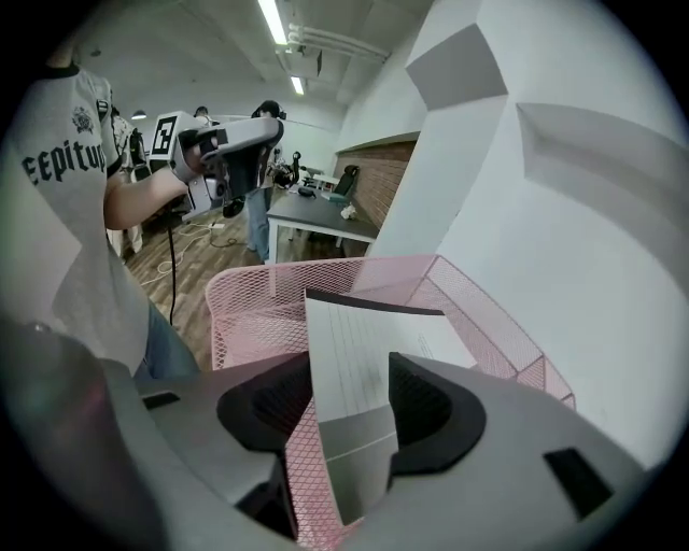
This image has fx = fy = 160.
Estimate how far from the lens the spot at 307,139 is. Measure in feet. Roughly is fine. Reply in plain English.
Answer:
Approximately 12 ft.
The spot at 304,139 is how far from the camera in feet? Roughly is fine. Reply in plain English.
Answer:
Looks like 12 ft.
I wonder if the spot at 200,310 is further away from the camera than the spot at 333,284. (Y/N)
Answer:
Y
